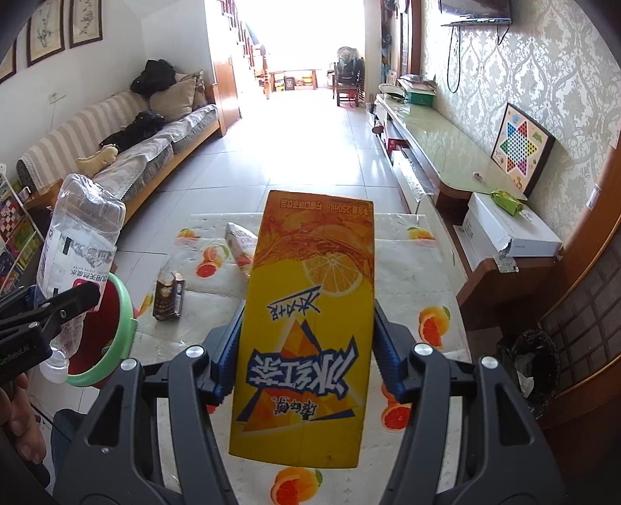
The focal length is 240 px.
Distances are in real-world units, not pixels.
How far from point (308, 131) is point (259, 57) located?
2.30m

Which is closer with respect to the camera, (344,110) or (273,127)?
(273,127)

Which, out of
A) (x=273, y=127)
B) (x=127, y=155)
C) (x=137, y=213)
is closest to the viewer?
(x=127, y=155)

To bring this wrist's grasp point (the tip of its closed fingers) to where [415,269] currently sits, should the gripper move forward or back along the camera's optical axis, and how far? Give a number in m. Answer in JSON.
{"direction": "forward", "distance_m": 0.243}

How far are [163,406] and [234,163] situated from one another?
1.72m

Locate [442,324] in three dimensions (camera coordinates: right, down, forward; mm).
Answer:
(195, 119, 296)

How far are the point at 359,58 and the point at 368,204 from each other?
11.230 ft

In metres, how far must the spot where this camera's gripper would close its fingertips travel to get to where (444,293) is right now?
0.30

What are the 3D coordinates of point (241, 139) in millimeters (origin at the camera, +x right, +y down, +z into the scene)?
(-638, -992, 2069)

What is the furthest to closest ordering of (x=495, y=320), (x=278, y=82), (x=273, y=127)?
(x=278, y=82), (x=273, y=127), (x=495, y=320)

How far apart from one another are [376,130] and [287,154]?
0.75 meters

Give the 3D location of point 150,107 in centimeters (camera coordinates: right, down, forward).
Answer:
(-146.3, -125.5, 156.9)

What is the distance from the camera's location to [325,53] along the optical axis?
3.46m

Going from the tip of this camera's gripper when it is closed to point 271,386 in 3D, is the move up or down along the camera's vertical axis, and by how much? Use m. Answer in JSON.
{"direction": "down", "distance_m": 0.017}

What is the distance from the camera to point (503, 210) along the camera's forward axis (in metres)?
0.54

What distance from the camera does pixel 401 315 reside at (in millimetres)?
316

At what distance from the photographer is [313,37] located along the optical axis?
3.15m

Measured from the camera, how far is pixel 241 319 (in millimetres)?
95

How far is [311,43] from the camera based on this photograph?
3284 mm

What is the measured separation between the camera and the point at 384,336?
8.3 centimetres

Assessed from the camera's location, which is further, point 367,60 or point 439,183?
point 367,60

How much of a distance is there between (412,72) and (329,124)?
3.353 ft

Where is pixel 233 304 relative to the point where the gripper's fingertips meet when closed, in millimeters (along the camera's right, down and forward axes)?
(-117, 58, 217)

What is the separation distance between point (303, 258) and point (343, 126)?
2432 millimetres

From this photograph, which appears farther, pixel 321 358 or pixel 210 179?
pixel 210 179

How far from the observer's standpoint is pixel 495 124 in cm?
75.0

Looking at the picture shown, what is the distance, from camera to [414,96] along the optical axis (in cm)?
140.4
